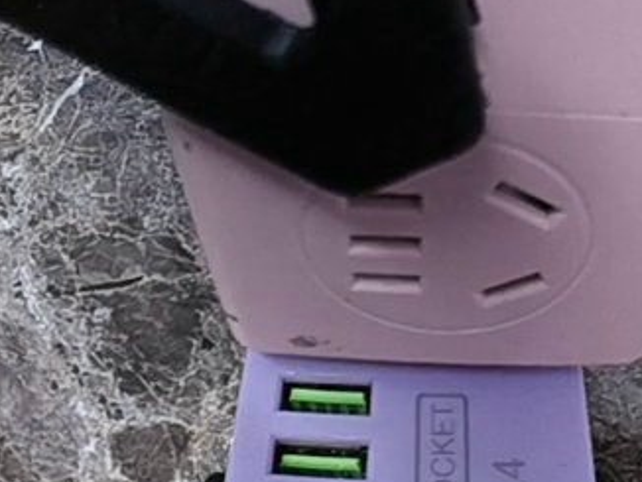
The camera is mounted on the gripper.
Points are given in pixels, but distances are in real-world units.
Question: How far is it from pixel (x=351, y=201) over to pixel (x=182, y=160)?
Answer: 0.018 metres.

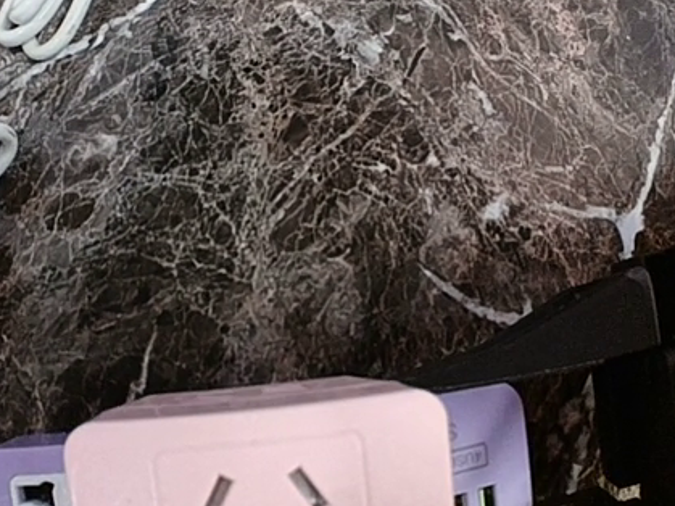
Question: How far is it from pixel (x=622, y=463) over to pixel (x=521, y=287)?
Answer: 0.076 metres.

